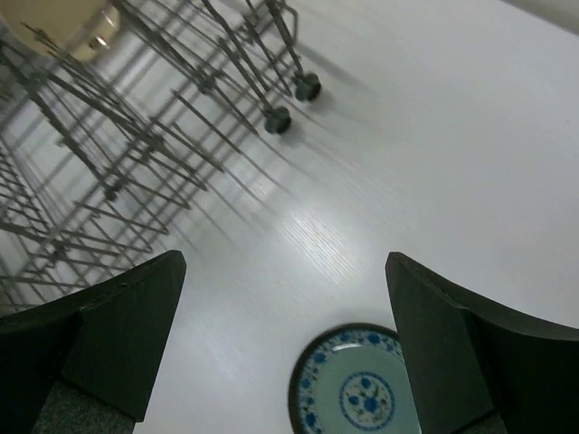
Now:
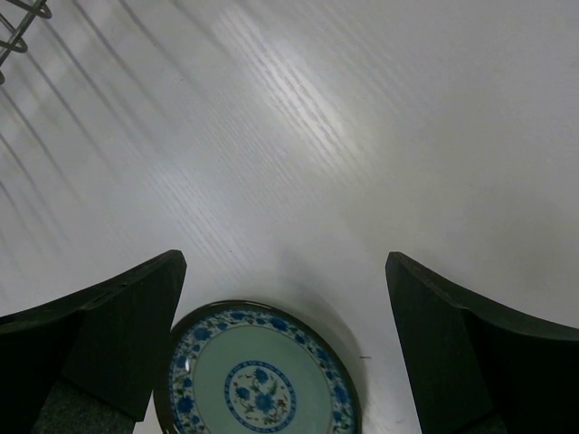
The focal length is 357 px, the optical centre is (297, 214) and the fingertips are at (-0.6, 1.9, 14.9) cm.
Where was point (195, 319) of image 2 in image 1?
[315, 346]
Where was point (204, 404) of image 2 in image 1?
[325, 417]
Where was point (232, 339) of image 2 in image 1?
[342, 358]
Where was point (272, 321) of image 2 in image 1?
[369, 337]
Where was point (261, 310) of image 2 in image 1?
[361, 330]
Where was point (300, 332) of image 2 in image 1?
[390, 340]
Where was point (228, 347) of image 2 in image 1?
[339, 365]
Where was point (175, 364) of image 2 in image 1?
[302, 386]
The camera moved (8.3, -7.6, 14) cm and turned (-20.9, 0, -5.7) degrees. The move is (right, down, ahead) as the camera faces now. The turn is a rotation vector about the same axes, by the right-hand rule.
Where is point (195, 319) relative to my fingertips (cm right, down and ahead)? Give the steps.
Match in image 1: (315, 346)
Lens distortion: small
Corrected for the turn = (315, 346) rotated by (20.9, 0, 5.7) degrees = (308, 211)
Disparity in x = 308 - 195 = 113 px
Pixels from centre = 308 - 297 = 11 px
Depth = (focal length * move right - pixels from centre * move ahead) / disparity = (357 * 8.3 - 11 * 14) / 113 = (2963.1 - 154) / 113 = 2809.1 / 113 = 24.9 cm
Right of the camera = (x - centre x) * depth / focal length = (195 - 297) * 24.9 / 357 = -7.1 cm
Down from the camera = (y - centre y) * depth / focal length = (319 - 214) * 24.9 / 357 = 7.3 cm
Offset = (right, down, depth) - fingertips = (-7.1, 7.3, 24.9) - (-0.6, 1.9, 14.9) = (-6.5, 5.4, 10.0) cm
Between the fingers? no
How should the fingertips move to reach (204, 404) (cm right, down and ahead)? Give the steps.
Match in image 1: (325, 417)
Lens distortion: small
Corrected for the turn = (325, 417) rotated by (20.9, 0, 5.7) degrees = (310, 270)
Disparity in y = 270 - 404 = -134 px
Pixels from centre = 270 - 214 = 56 px
Depth = (focal length * move down - pixels from centre * move ahead) / disparity = (357 * (-7.6) - 56 * 14) / (-134) = (-2713.2 - 784) / (-134) = -3497.2 / (-134) = 26.1 cm
Right of the camera: about -6.8 cm
Down from the camera: about 14.2 cm
Offset = (right, down, depth) - fingertips = (-6.8, 14.2, 26.1) - (-0.6, 1.9, 14.9) = (-6.2, 12.3, 11.2) cm
Between the fingers? no
